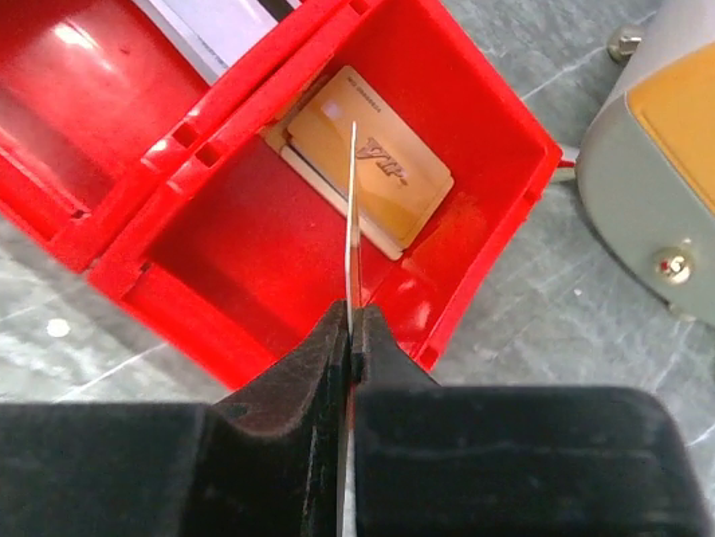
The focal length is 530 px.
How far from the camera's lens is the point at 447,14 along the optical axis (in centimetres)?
22.6

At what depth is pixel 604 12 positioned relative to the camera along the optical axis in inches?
15.02

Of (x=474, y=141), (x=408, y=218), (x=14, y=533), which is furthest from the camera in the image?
(x=408, y=218)

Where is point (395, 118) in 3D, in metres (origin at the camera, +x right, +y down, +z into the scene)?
(0.021, -0.083, 0.290)

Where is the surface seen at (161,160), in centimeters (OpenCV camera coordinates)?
(-6.5, -3.6, 17.7)

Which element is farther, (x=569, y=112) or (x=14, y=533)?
(x=569, y=112)

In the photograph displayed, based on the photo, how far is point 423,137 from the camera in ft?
0.967

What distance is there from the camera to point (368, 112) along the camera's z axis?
0.930 feet

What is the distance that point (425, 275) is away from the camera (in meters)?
0.252

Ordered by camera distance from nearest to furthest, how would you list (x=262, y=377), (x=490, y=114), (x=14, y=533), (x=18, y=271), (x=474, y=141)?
(x=14, y=533), (x=262, y=377), (x=18, y=271), (x=490, y=114), (x=474, y=141)

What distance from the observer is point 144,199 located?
18.1cm

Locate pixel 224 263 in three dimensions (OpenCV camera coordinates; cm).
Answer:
(-6.4, -0.2, 25.6)

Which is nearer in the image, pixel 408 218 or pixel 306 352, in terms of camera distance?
pixel 306 352

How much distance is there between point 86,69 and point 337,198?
13.0 cm

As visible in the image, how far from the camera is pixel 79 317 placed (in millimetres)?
232

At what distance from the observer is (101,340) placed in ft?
0.770

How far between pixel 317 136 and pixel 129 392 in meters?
0.151

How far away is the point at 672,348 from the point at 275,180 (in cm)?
31.6

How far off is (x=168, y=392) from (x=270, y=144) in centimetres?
12.8

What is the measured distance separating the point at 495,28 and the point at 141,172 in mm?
261

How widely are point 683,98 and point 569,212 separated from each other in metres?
0.132

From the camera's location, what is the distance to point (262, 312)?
262mm

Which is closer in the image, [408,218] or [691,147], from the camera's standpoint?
[691,147]
